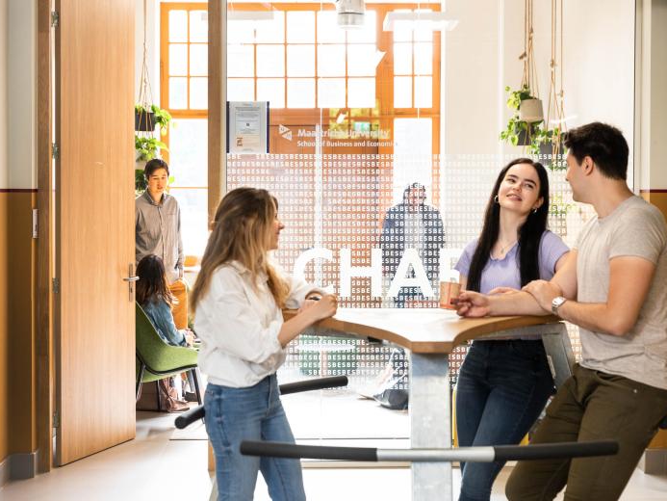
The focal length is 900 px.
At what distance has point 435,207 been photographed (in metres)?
4.56

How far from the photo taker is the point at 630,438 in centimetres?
228

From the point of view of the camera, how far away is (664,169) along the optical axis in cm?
449

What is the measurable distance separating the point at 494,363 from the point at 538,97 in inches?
84.4

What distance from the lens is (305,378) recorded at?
4587 mm

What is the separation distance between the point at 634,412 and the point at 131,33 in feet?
13.1

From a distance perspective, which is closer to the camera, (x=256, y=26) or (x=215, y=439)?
(x=215, y=439)

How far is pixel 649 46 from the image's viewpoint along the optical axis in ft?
14.7

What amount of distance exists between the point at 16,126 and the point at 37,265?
0.68 metres

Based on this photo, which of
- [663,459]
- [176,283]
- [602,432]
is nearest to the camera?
[602,432]

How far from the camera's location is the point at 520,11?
14.9ft

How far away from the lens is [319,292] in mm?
2647

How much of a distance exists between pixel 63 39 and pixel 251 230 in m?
2.50

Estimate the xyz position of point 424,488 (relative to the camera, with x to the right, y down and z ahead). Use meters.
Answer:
(0.21, 0.54, 2.03)

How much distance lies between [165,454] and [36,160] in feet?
5.55

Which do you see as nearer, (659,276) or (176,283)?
(659,276)

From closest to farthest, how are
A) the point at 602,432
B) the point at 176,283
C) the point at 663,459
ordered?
the point at 602,432, the point at 663,459, the point at 176,283

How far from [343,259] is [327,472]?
1083mm

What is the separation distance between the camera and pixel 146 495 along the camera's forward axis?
411 centimetres

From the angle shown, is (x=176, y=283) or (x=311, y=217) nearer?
(x=311, y=217)

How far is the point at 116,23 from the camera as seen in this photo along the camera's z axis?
510cm

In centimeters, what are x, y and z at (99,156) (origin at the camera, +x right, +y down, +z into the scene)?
(-126, -51, 484)

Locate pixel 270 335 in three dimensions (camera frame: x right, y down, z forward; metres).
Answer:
(-0.16, 0.22, 2.32)
